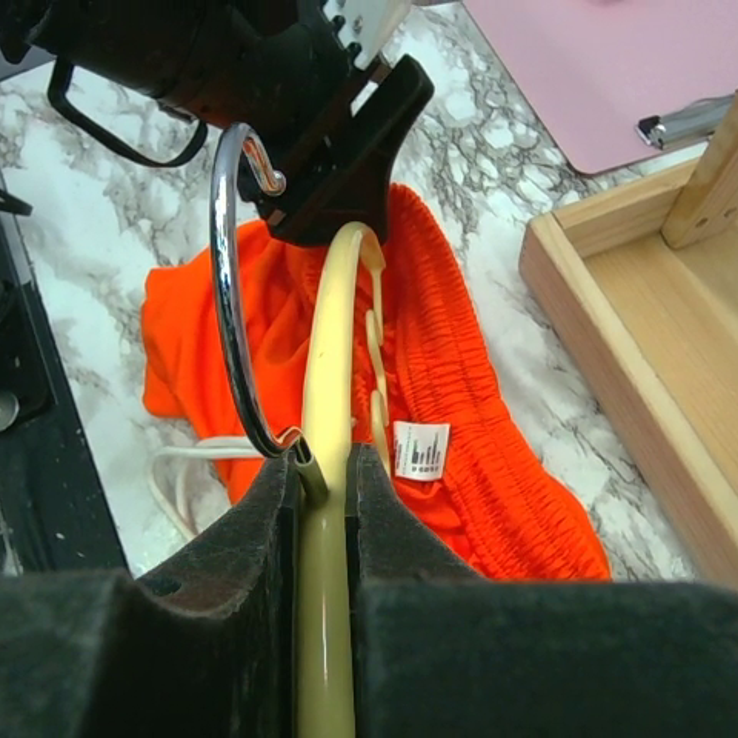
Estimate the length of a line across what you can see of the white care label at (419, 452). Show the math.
True size ≈ 2.8 cm
Opposite edges: (418, 480), (422, 425)
Apparent size = √((422 − 418)² + (480 − 425)²) = 55 px
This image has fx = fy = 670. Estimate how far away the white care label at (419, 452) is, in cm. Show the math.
Depth = focal length × true size ÷ apparent size = 670 × 2.8 ÷ 55 = 34.1 cm
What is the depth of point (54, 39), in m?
0.225
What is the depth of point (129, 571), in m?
0.388
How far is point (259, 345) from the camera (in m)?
0.388
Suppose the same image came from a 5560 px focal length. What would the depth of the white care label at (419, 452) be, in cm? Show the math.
Depth = focal length × true size ÷ apparent size = 5560 × 2.8 ÷ 55 = 283.1 cm
